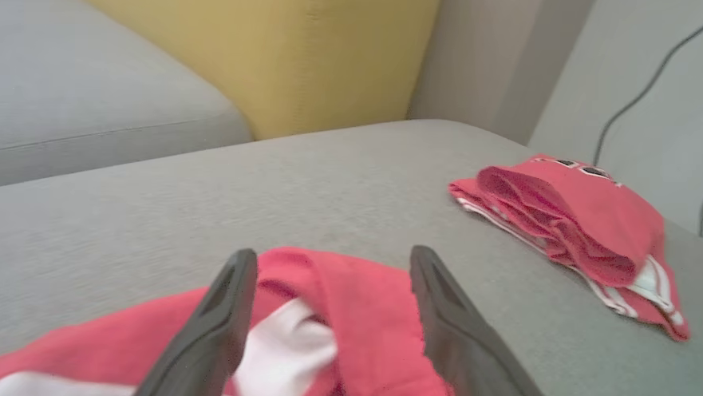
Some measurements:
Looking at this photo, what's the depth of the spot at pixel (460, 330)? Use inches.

3.0in

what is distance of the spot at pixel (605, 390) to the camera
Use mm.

228mm

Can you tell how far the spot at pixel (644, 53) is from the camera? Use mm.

748mm

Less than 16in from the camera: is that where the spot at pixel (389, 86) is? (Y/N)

N

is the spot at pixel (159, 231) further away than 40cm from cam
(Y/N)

N

